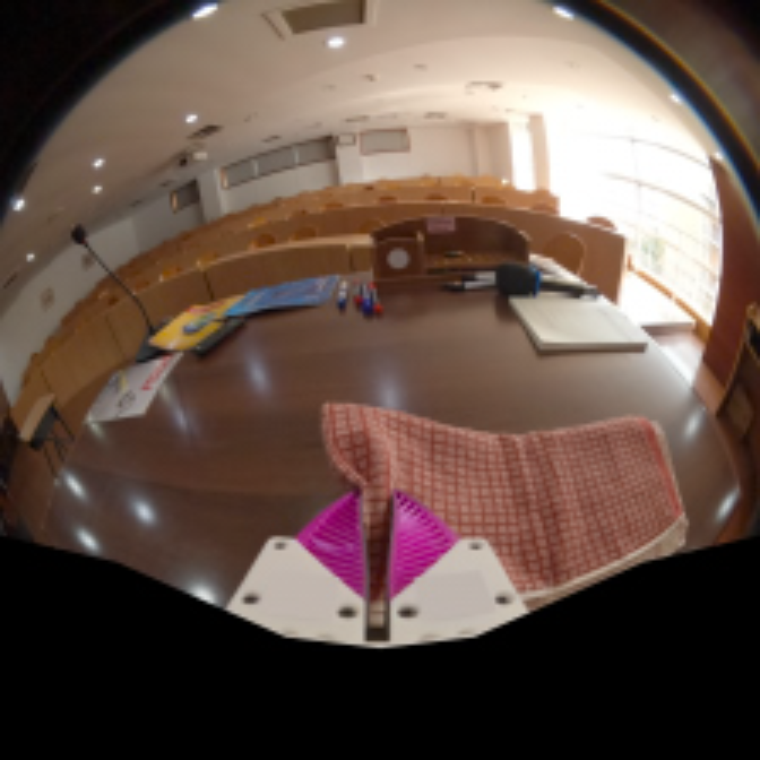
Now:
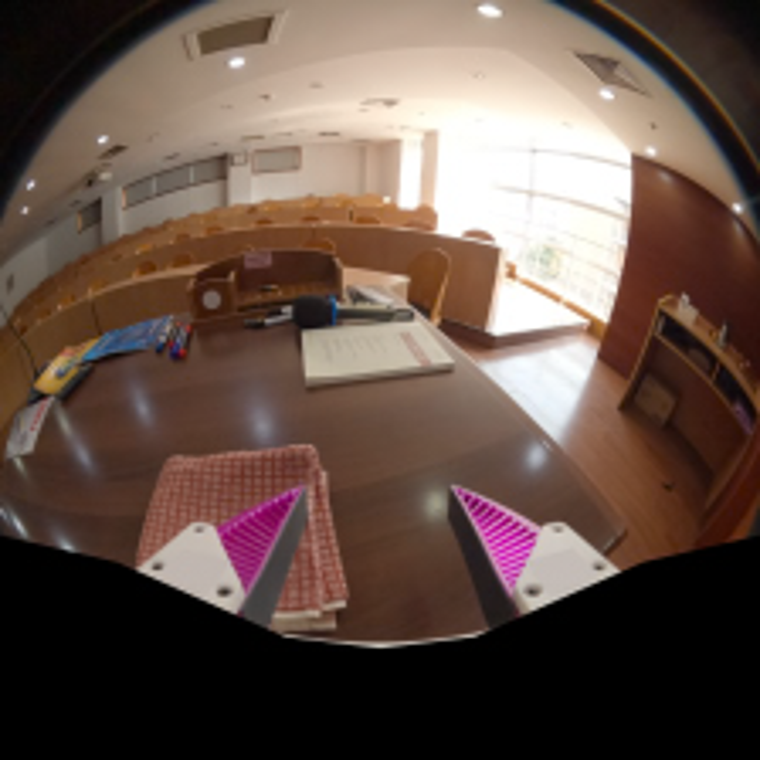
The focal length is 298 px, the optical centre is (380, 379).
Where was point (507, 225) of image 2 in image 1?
[622, 214]
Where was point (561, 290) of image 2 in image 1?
[672, 286]
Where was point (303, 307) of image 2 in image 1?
[505, 273]
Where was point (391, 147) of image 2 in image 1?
[498, 130]
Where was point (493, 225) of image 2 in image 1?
[610, 213]
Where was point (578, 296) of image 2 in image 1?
[684, 294]
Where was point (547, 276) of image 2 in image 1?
[658, 270]
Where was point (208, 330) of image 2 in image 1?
[392, 291]
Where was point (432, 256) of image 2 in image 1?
[567, 240]
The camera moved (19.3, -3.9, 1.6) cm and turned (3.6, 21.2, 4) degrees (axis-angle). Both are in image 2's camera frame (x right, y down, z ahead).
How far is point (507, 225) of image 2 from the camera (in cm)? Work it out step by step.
In image 1: (622, 214)
Lens distortion: too large to triangulate
Depth by eye ≈ 418.2 cm
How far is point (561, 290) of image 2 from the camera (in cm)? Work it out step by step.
In image 1: (672, 286)
Lens distortion: too large to triangulate
Depth by eye ≈ 361.4 cm
